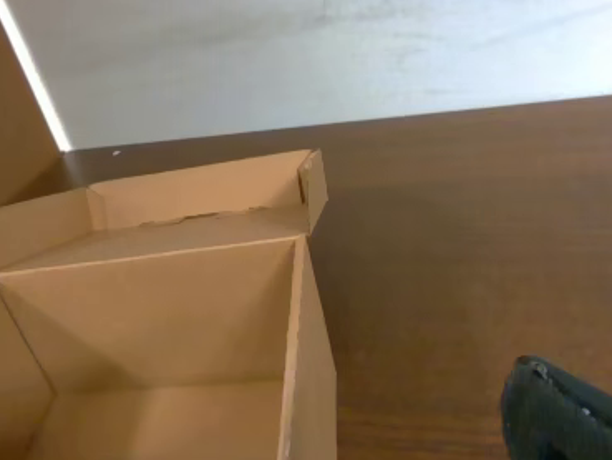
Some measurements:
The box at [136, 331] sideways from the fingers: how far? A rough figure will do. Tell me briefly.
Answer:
Close to 7 cm to the left.
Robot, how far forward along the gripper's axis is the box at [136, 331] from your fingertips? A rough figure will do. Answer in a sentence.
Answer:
The box at [136, 331] is 18 cm ahead.
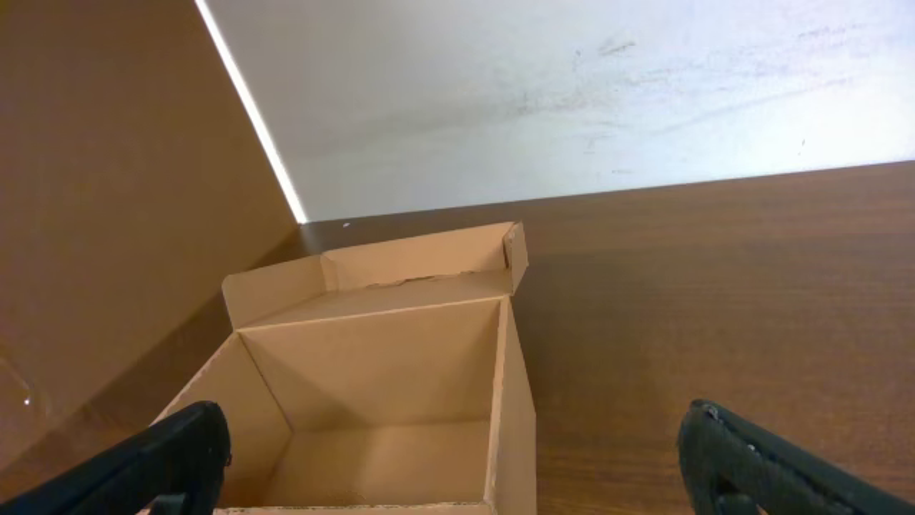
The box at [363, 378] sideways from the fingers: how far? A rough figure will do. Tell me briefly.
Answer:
Close to 7 cm to the left.
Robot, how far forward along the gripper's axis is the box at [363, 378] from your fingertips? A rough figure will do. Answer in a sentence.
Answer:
The box at [363, 378] is 18 cm ahead.
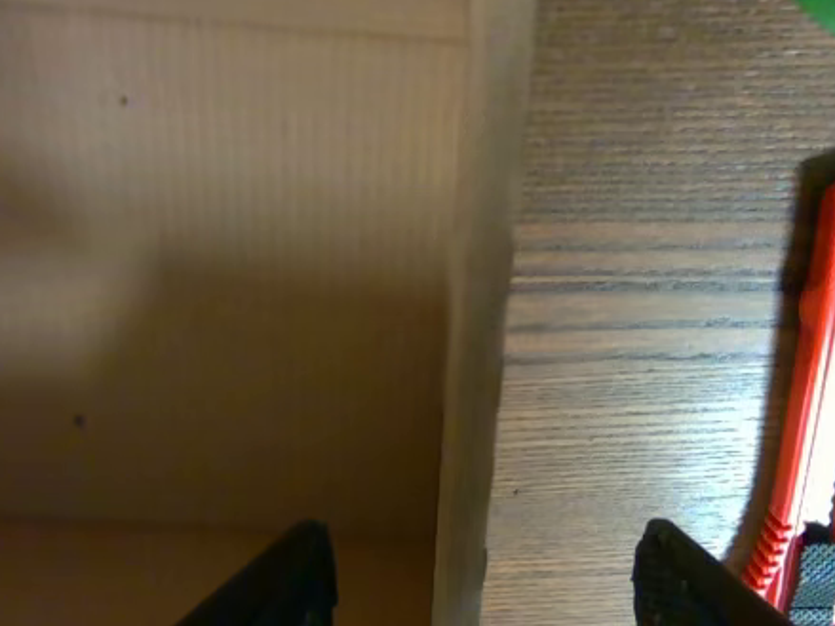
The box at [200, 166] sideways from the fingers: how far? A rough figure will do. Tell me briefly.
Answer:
Close to 7 cm to the left.
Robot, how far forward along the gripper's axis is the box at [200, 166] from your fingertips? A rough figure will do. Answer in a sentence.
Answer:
The box at [200, 166] is 8 cm ahead.
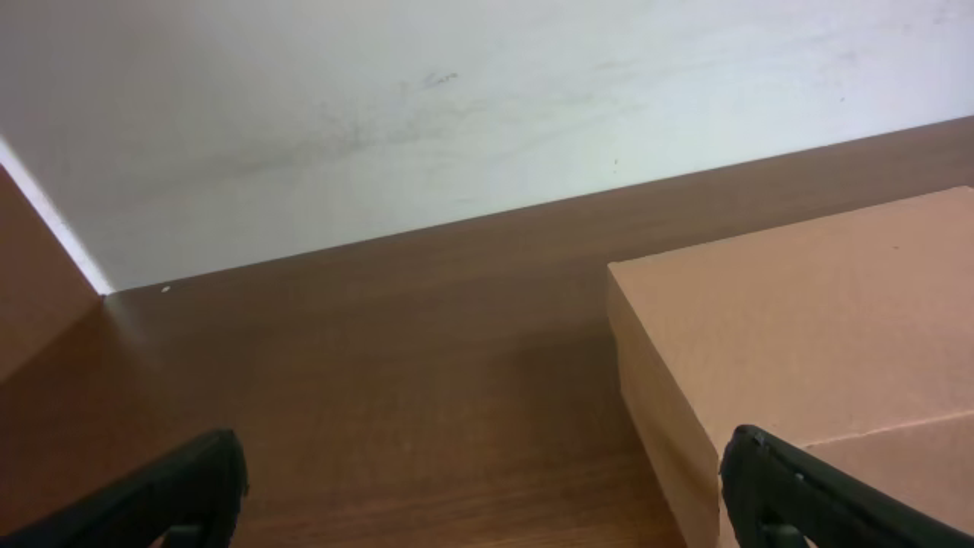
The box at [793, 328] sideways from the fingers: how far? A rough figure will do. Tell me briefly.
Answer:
Close to 13 cm to the right.
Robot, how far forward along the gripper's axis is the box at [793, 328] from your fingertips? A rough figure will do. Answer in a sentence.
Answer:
The box at [793, 328] is 11 cm ahead.
